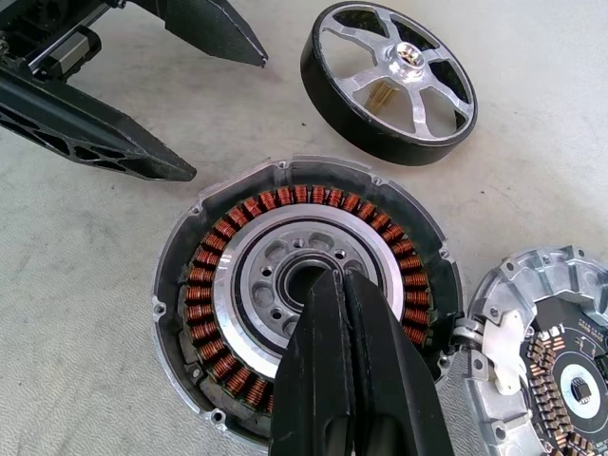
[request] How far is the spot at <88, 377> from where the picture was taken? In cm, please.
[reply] 11.2 centimeters
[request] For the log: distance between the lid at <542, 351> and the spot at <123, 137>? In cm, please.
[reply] 14.4 centimeters
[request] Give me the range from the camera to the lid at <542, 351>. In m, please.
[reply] 0.113 meters
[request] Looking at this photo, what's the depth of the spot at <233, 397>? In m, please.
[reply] 0.098 meters
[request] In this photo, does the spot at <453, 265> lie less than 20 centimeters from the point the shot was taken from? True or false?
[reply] true
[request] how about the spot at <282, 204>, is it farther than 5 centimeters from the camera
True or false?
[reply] true
